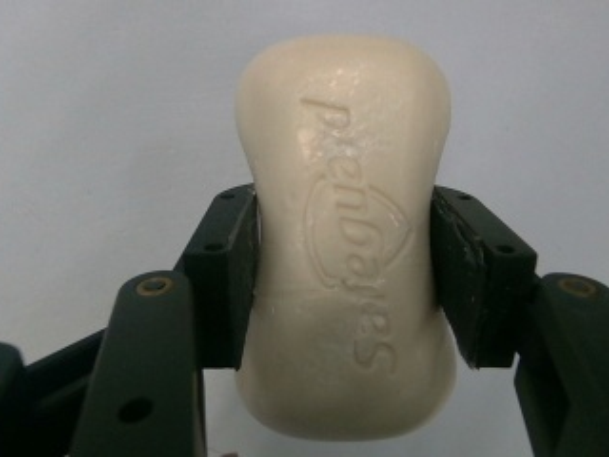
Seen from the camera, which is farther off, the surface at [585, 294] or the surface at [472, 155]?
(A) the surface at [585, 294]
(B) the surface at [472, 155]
B
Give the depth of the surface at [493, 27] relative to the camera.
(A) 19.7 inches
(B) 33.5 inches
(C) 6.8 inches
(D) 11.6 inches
C
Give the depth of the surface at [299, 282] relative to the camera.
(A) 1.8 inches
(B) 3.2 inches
B
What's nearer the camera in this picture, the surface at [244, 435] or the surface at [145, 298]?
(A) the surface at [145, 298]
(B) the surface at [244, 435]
A
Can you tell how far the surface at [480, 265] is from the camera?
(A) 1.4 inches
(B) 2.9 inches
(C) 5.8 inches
B
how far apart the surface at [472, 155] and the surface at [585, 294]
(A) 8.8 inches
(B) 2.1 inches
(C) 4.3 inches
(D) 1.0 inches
C
